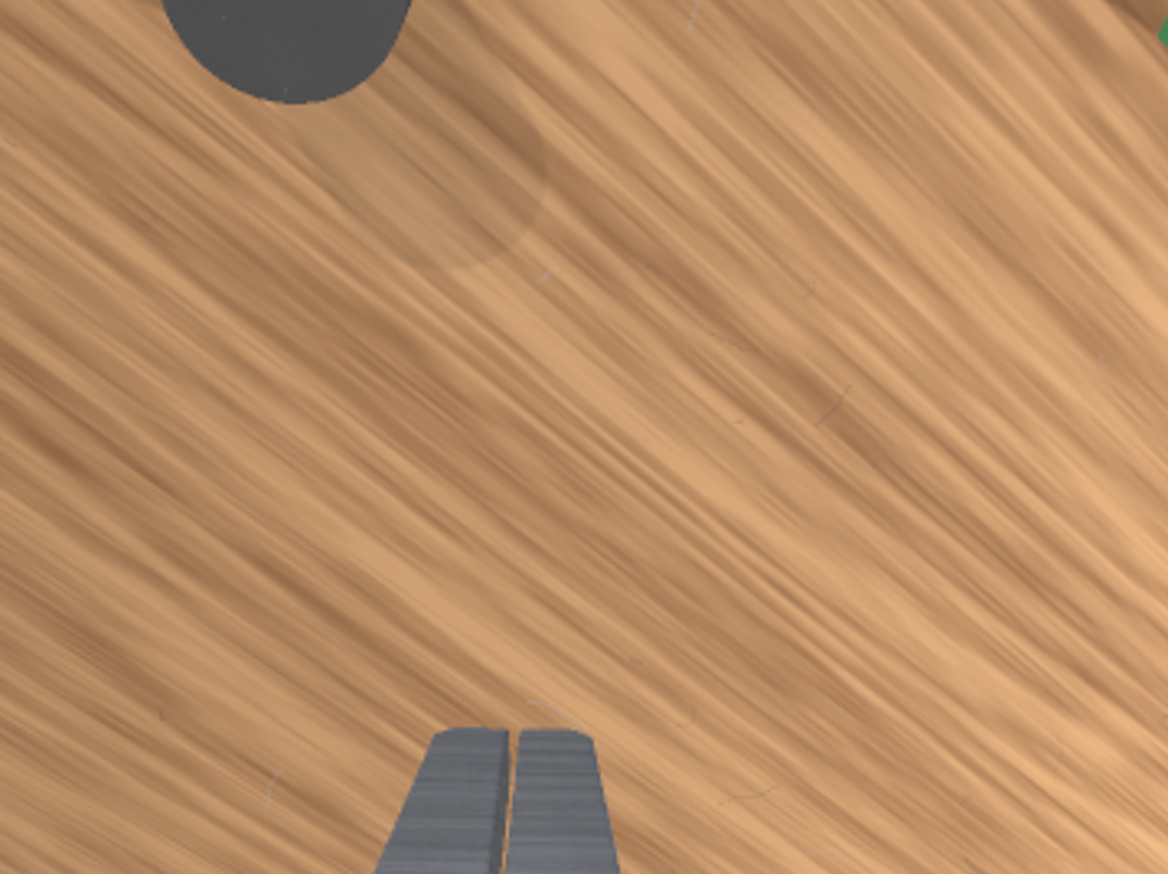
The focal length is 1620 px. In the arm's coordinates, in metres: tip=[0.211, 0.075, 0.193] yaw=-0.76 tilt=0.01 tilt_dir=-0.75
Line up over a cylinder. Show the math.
Cylinder: pixel (288, 8)
Where the gripper would land: (577, 110)
Error right in the picture: about -0.045 m
Error up in the picture: about 0.022 m
Picture right, in the arm's axes = (cos(yaw), sin(yaw)) = (cos(-0.76), sin(-0.76)) = (0.725, -0.689)
Picture up, in the arm's axes = (-sin(yaw), cos(yaw)) = (0.689, 0.725)
Move = error right * picture right + error up * picture up = -0.045 * (0.725, -0.689) + 0.022 * (0.689, 0.725) = (-0.017, 0.047) m
New position = tip + move = (0.211, 0.075) + (-0.017, 0.047) = (0.194, 0.122) m
Length of the move = sqrt((-0.017)^2 + 0.047^2) = 0.050 m
Lined up before the move (within 0.02 m)? 0.050 >= 0.02, so no
